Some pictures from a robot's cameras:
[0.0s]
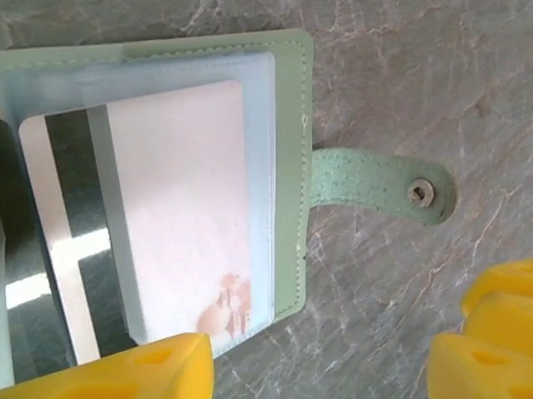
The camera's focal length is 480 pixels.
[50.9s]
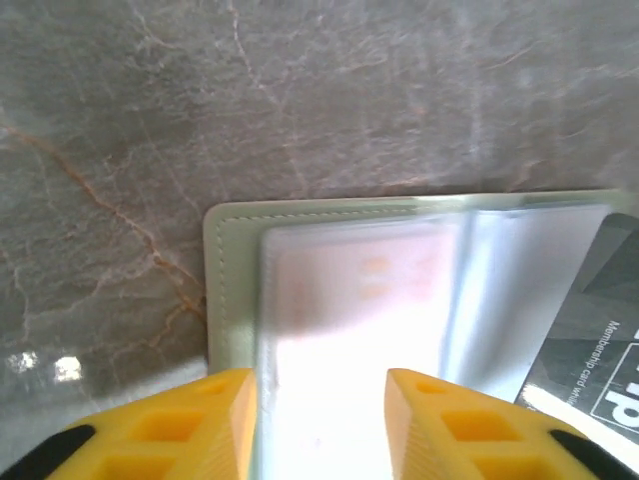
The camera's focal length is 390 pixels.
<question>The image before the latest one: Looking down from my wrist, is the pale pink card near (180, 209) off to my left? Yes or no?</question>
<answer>yes</answer>
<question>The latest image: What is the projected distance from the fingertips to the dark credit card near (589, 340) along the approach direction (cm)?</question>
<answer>4.2 cm</answer>
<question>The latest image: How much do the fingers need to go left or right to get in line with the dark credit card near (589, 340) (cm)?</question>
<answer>9.7 cm to the right</answer>
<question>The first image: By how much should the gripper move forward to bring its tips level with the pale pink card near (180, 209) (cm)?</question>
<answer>4.3 cm</answer>
